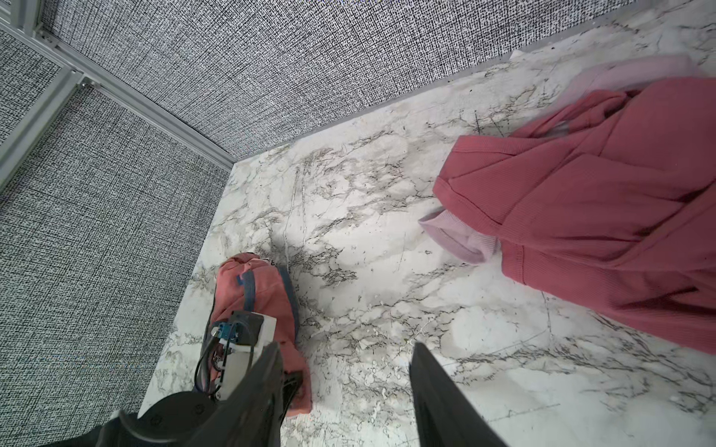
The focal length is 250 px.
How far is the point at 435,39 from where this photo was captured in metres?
0.410

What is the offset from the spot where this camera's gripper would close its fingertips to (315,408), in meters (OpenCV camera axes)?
(-0.043, 0.193, 0.242)

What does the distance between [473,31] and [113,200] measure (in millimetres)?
851

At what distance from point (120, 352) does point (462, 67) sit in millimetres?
957

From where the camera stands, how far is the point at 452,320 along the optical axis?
0.283 metres

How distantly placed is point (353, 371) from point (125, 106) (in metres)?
0.814

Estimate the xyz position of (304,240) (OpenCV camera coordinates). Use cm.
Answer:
(-8.3, 4.6, 47.7)

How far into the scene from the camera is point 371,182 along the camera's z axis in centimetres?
43.7

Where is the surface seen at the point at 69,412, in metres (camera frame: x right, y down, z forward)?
(-0.602, 0.402, 0.540)

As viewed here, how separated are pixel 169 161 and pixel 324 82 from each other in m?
0.528

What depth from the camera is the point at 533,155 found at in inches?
8.58

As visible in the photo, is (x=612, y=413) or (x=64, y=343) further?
(x=64, y=343)

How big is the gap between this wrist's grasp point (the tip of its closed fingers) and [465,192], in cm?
20.8

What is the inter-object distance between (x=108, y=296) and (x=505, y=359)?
2.689ft

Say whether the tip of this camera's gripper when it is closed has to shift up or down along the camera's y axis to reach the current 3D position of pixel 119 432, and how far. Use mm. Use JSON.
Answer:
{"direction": "down", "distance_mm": 82}

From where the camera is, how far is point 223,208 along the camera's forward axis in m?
0.736

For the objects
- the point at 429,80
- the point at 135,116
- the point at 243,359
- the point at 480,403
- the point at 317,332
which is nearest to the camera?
the point at 480,403

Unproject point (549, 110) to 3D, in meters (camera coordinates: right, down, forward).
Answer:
(0.246, -0.119, 0.304)

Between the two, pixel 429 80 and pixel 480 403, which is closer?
pixel 480 403

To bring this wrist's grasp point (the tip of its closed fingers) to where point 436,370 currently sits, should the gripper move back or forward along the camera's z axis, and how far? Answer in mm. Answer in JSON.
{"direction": "back", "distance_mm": 17}

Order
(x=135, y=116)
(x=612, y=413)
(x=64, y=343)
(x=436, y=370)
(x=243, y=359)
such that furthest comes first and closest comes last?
(x=135, y=116) > (x=64, y=343) > (x=243, y=359) > (x=612, y=413) > (x=436, y=370)

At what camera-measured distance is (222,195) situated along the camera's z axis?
2.776ft

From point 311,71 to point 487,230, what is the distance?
448mm

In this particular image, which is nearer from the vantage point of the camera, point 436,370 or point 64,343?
point 436,370

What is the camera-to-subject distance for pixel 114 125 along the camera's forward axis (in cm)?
63.8

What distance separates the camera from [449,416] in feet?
0.203

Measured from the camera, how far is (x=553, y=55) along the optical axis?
0.334 metres
